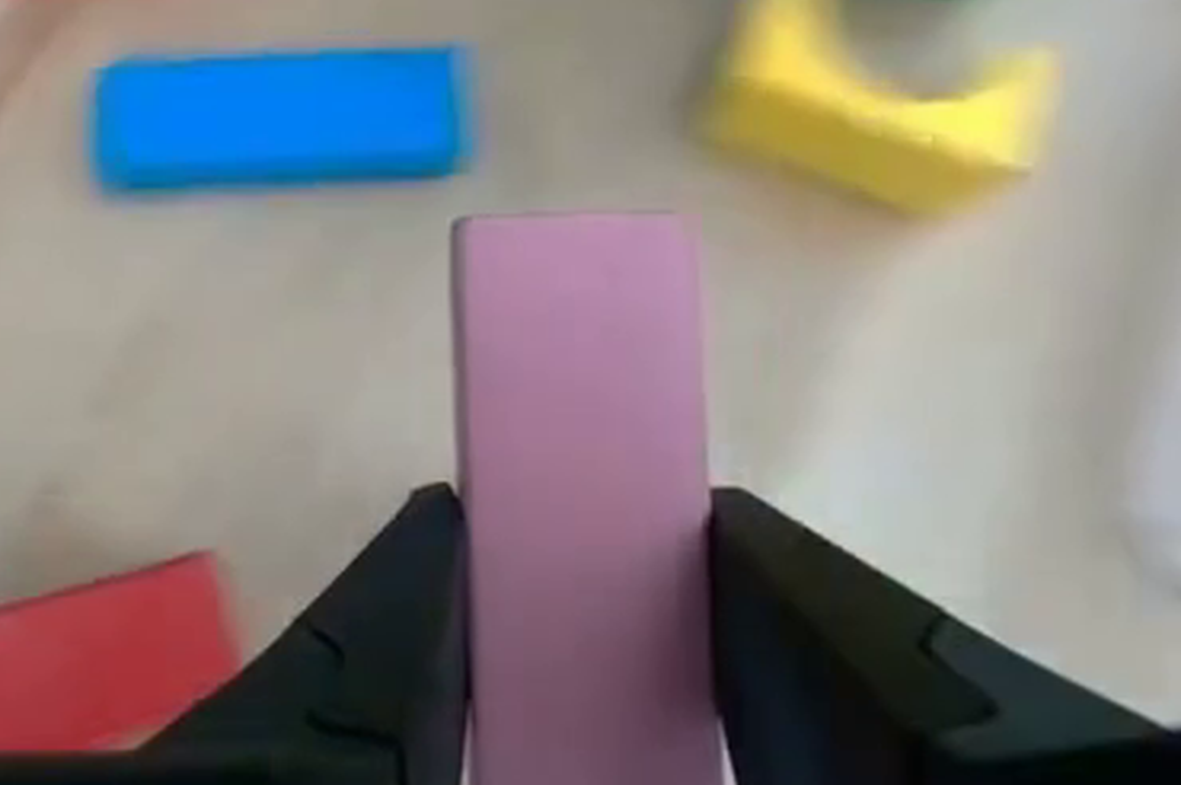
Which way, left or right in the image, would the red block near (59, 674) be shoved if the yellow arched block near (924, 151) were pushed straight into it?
Left

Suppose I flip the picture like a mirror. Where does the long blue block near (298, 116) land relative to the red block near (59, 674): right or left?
Left

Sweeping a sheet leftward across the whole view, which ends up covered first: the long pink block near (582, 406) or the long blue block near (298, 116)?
The long pink block

